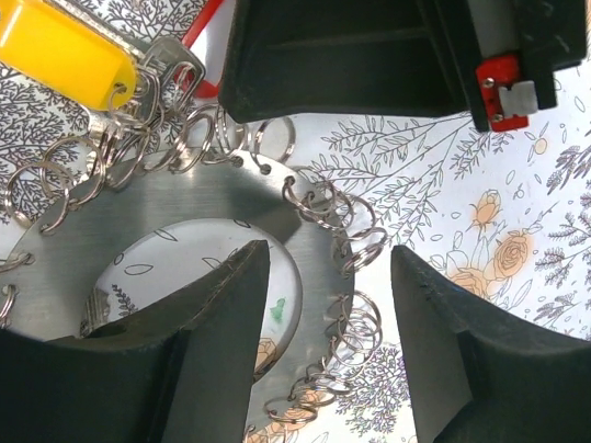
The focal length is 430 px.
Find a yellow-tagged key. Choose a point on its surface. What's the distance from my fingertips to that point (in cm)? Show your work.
Where the fingertips would meet: at (328, 253), depth ≈ 14.9 cm
Yellow-tagged key: at (35, 38), depth ≈ 12.8 cm
Ahead = object depth - fingertip depth = 12.8 - 14.9 = -2.1 cm
Right of the fingertips ≈ -8.8 cm
Down from the fingertips ≈ -6.7 cm
Straight-line distance = √(ahead² + right² + down²) = √((-2.1)² + (-8.8)² + (-6.7)²) = 11.3 cm
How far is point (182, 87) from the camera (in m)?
0.154
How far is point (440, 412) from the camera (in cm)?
8.2
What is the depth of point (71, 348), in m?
0.041
